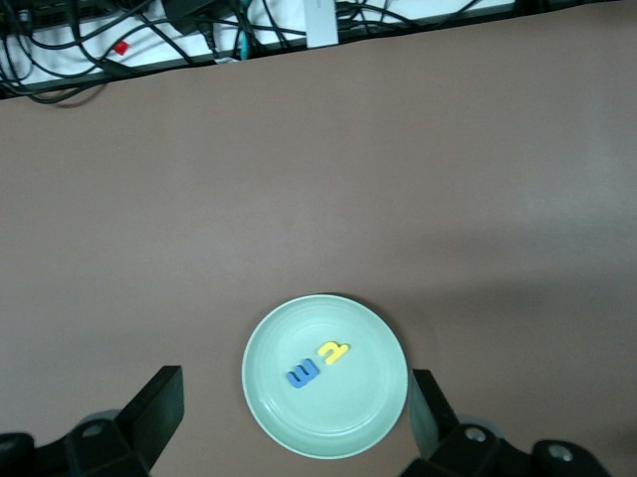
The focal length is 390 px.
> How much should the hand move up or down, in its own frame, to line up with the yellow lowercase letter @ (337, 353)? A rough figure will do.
101 mm down
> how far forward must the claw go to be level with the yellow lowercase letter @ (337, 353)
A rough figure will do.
302 mm
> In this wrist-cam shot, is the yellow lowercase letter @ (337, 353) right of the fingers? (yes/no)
yes
